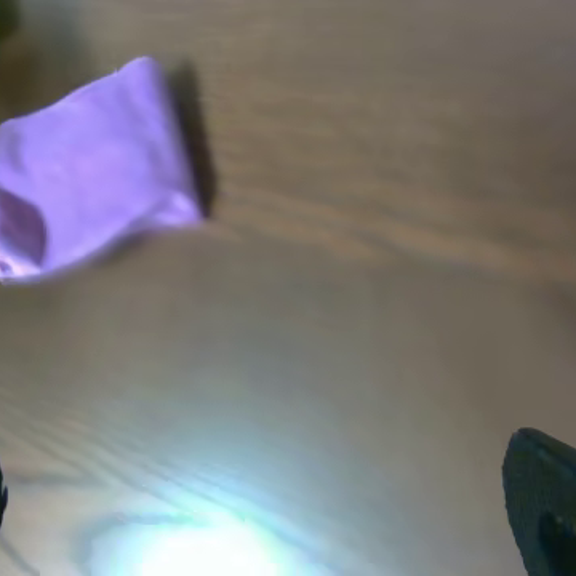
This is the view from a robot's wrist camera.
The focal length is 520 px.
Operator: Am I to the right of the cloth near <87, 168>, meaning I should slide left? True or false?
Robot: true
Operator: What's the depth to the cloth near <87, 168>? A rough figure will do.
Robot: 354 millimetres
